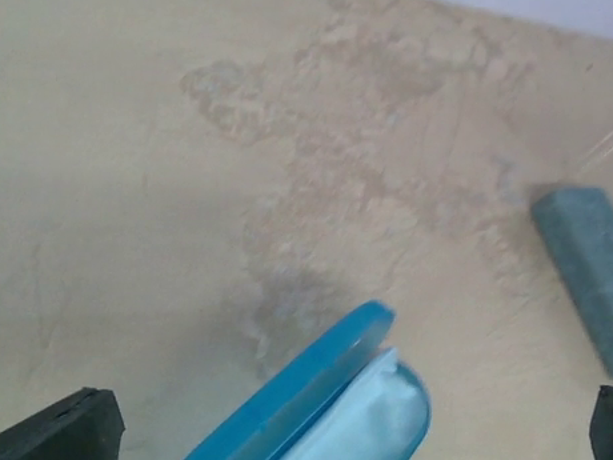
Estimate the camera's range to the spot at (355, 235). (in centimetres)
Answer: roughly 38.0cm
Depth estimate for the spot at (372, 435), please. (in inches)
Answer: roughly 12.2in
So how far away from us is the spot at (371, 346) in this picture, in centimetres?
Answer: roughly 28.7cm
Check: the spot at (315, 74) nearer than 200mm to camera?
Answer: nope
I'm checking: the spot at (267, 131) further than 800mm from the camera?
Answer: nope
